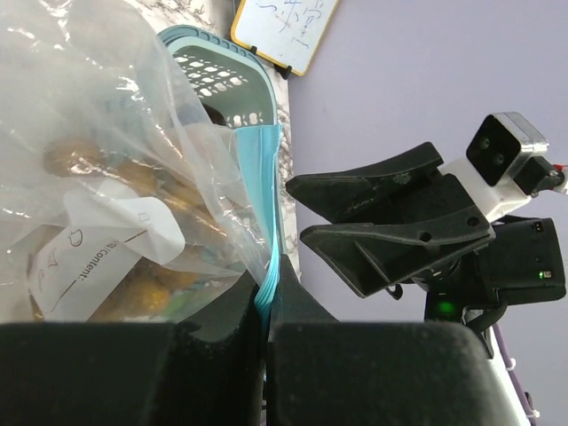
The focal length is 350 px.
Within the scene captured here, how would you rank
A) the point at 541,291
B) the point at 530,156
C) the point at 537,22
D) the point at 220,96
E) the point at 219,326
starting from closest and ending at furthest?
the point at 219,326
the point at 530,156
the point at 541,291
the point at 220,96
the point at 537,22

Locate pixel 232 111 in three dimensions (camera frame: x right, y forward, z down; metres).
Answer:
(-0.068, 0.432, -0.132)

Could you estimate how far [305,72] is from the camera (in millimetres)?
846

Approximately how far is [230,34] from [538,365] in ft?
2.80

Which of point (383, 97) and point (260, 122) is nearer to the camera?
point (260, 122)

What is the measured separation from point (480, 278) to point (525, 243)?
47 millimetres

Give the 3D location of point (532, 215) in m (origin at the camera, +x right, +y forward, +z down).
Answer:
(0.432, 0.607, -0.004)

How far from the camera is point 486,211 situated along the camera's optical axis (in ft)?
0.82

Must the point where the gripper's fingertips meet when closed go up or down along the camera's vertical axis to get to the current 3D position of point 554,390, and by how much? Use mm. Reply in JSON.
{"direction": "down", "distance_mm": 312}

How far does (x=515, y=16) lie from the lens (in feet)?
2.12

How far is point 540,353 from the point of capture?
66.2 cm

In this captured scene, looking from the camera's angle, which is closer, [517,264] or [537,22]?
[517,264]

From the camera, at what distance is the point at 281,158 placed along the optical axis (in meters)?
0.81

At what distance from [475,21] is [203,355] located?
840mm

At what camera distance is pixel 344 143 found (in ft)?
2.71

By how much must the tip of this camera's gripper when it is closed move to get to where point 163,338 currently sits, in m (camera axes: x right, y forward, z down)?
(-0.004, -0.117, -0.007)

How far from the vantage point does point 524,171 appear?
0.24 m

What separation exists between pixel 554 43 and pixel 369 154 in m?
0.38

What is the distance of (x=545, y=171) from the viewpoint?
0.743 ft

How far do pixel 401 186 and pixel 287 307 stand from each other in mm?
208

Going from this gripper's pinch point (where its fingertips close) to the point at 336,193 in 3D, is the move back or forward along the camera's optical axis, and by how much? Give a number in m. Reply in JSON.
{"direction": "forward", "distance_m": 0.106}

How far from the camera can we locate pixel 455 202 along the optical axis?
0.25 meters

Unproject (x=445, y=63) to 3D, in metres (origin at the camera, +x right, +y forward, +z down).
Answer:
(0.326, 0.709, -0.317)

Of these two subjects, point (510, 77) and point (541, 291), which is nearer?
point (541, 291)

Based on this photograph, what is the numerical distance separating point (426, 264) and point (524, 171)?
3.67 inches

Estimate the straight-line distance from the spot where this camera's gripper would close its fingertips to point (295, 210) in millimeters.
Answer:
737

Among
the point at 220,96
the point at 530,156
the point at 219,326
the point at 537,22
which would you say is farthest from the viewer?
the point at 537,22
